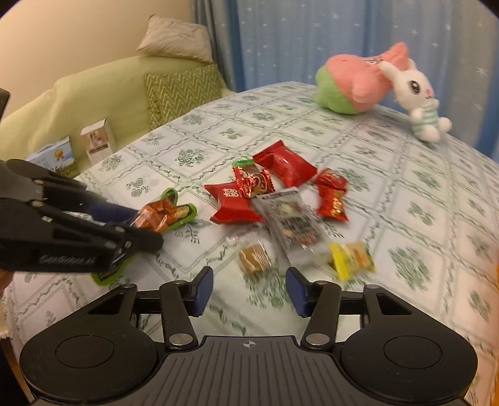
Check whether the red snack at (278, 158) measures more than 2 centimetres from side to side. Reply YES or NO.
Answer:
YES
